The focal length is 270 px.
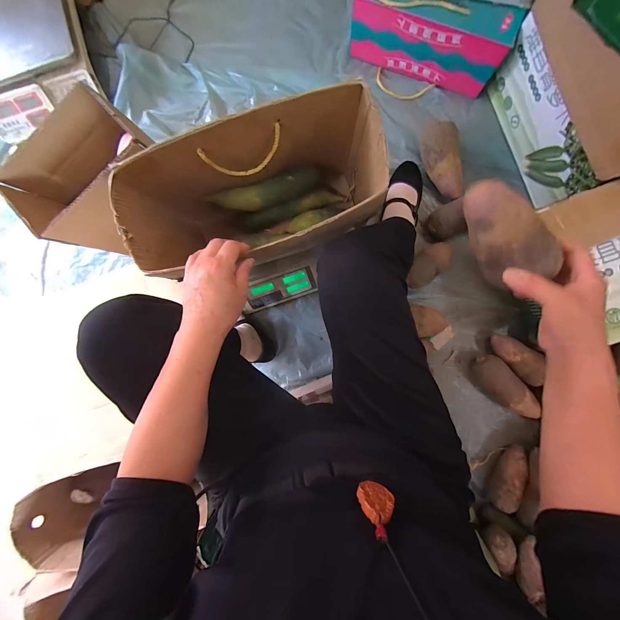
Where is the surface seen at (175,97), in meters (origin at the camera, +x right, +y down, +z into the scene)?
(-0.368, -0.580, 0.738)

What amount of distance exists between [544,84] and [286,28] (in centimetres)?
63.1

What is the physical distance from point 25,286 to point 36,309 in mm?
72

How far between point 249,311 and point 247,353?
154 mm

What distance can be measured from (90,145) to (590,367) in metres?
0.930

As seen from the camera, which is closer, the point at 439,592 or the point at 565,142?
the point at 439,592

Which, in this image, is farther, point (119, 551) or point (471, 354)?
point (471, 354)

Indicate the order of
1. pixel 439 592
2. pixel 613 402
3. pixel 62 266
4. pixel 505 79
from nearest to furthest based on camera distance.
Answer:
1. pixel 439 592
2. pixel 613 402
3. pixel 505 79
4. pixel 62 266

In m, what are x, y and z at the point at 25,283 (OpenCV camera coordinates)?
(-0.825, -0.076, 0.783)

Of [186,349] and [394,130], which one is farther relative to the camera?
[394,130]

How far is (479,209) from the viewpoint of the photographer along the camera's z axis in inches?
11.40

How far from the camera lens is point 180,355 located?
0.965 ft

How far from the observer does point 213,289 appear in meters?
0.300

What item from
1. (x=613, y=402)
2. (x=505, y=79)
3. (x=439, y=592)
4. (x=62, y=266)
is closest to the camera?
(x=439, y=592)

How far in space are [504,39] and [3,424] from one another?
1650 millimetres

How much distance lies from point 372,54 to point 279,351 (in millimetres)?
782

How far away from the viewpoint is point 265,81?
0.702m

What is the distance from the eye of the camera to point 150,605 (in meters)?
0.212

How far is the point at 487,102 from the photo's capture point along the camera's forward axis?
2.195 ft

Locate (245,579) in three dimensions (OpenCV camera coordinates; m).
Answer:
(-0.045, 0.188, 0.188)

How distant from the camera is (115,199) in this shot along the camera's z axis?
0.358 meters

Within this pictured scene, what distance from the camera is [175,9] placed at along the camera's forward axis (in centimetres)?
72.7

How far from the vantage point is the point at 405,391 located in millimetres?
341
